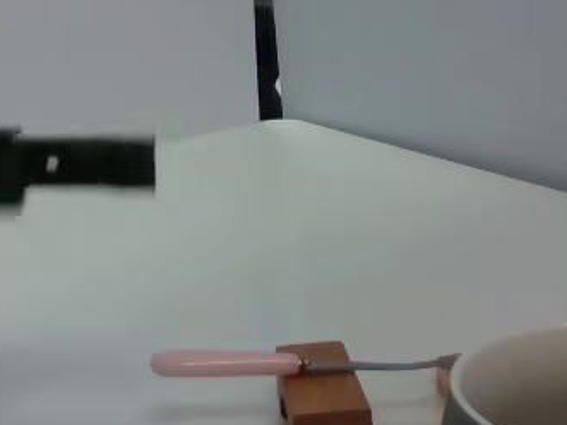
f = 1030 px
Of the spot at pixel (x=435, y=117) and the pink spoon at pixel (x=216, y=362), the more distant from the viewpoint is the spot at pixel (x=435, y=117).
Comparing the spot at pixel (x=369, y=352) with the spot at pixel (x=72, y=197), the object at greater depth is the spot at pixel (x=72, y=197).
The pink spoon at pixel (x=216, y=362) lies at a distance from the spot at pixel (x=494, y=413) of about 14.6 centimetres.
